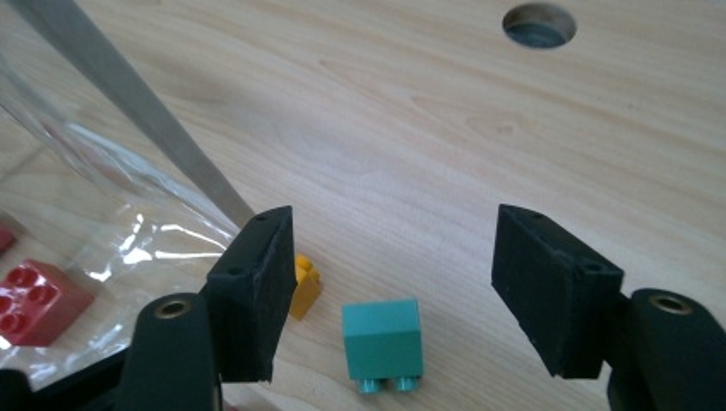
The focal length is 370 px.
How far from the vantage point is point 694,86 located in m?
0.225

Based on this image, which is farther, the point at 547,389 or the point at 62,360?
the point at 62,360

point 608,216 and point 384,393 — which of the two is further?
point 608,216

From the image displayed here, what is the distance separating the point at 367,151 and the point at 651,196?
156 millimetres

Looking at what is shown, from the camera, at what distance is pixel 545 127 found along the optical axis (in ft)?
0.730

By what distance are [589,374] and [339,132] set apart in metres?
0.190

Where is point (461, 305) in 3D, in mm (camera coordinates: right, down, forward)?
(48, 49, 181)

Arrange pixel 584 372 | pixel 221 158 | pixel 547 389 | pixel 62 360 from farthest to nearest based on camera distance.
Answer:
pixel 221 158, pixel 62 360, pixel 547 389, pixel 584 372

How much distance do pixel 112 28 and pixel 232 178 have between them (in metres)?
0.205

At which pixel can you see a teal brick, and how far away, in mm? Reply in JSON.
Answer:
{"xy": [382, 339], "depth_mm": 149}

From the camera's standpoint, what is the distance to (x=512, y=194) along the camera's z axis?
205 millimetres

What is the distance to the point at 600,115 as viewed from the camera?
0.222 metres

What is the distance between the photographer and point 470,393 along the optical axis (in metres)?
0.164

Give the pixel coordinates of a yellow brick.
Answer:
[303,285]

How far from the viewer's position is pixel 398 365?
0.153 meters

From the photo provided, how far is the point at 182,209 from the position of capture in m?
0.222

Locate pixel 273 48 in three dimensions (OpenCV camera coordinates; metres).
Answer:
(-0.067, -0.118, 0.279)

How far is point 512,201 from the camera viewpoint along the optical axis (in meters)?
0.203

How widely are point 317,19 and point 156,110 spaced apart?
0.725 ft
